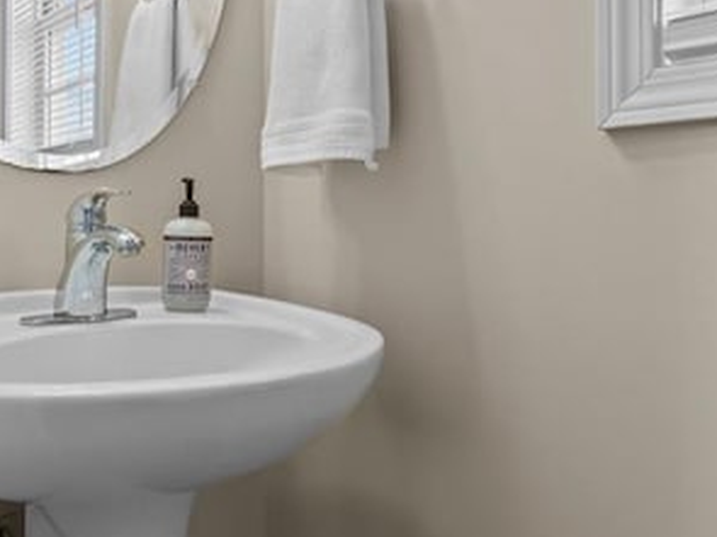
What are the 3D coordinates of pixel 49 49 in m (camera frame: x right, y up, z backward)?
(-0.47, 0.33, -1.20)

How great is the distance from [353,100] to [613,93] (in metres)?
0.35

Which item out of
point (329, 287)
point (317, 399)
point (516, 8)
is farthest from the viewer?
point (329, 287)

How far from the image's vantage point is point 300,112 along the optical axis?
1.20 m

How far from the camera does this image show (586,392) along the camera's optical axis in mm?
1008

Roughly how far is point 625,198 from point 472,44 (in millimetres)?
312

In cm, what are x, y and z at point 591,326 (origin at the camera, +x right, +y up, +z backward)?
(28, -7, -100)

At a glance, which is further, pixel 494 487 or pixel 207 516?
pixel 207 516

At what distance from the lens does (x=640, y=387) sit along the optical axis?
96 cm

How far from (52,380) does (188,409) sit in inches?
15.2

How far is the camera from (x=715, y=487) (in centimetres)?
90

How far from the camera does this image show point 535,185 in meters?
1.06

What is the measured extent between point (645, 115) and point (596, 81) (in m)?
0.08

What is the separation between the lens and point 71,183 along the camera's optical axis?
1.21m

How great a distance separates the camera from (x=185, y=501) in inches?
38.5

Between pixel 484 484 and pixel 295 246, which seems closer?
pixel 484 484

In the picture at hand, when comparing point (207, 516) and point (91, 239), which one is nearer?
point (91, 239)

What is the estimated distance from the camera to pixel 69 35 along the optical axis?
1213mm

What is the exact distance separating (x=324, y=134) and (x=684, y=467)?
618mm

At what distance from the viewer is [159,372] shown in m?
1.08

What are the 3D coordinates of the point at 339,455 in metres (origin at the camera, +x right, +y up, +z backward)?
(-0.03, -0.30, -1.33)

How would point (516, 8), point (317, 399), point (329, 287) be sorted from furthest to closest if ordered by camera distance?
point (329, 287)
point (516, 8)
point (317, 399)

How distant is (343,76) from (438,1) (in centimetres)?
18
